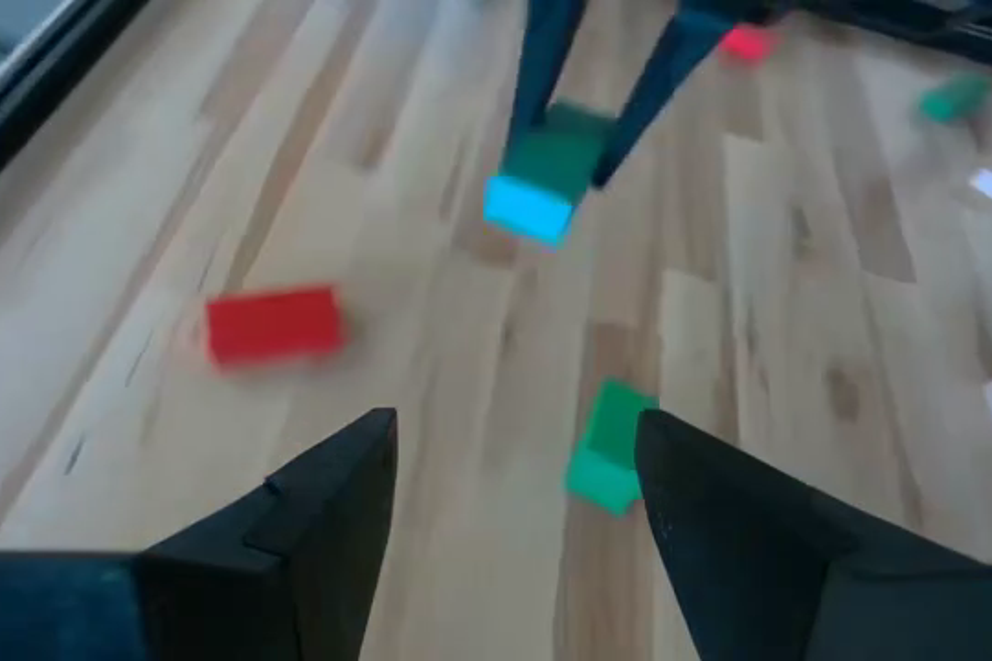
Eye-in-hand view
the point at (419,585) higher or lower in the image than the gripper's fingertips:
lower
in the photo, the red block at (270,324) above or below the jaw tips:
above
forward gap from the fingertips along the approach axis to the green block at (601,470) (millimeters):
134
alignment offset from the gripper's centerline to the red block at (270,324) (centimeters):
10.6 to the left, 3.5 down
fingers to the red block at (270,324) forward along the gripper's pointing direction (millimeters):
168
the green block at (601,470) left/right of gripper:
right
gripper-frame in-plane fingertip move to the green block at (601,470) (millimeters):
47 to the right, 93 down
